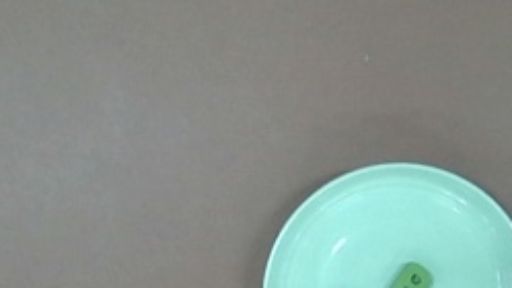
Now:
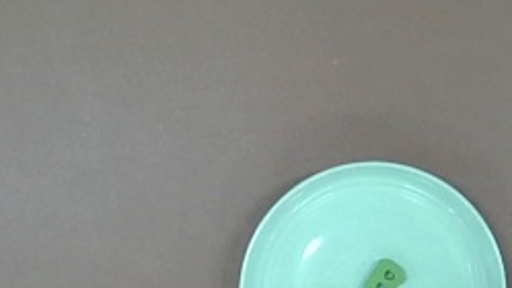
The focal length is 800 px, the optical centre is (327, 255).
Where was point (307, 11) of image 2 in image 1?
[339, 5]
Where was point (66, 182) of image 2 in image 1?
[87, 174]
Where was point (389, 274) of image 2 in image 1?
[416, 278]
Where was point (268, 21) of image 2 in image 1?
[298, 14]
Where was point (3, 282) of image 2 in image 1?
[20, 276]
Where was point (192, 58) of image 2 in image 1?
[219, 51]
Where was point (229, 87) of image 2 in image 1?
[256, 81]
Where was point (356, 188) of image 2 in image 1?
[385, 189]
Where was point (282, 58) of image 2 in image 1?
[312, 53]
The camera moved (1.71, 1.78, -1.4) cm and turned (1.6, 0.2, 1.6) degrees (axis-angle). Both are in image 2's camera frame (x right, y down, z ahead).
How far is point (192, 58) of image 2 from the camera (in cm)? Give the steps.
In image 1: (219, 51)
Lens distortion: small
Corrected for the turn = (219, 51) rotated by (-1.6, -0.2, -1.6) degrees = (212, 78)
Disparity in x = 212 - 192 = 20 px
Pixels from centre = 212 - 327 = -115 px
Depth = (focal length × move right - pixels from centre × move ahead) / disparity = (800 × 1.71 - (-115) × (-1.4)) / 20 = (1368 - 161) / 20 = 1207 / 20 = 60.4 cm
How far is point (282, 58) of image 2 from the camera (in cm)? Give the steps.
In image 1: (312, 53)
Lens distortion: small
Corrected for the turn = (312, 53) rotated by (-1.6, -0.2, -1.6) degrees = (304, 77)
Disparity in x = 304 - 282 = 22 px
Pixels from centre = 304 - 327 = -23 px
Depth = (focal length × move right - pixels from centre × move ahead) / disparity = (800 × 1.71 - (-23) × (-1.4)) / 22 = (1368 - 32.2) / 22 = 1335.8 / 22 = 60.7 cm
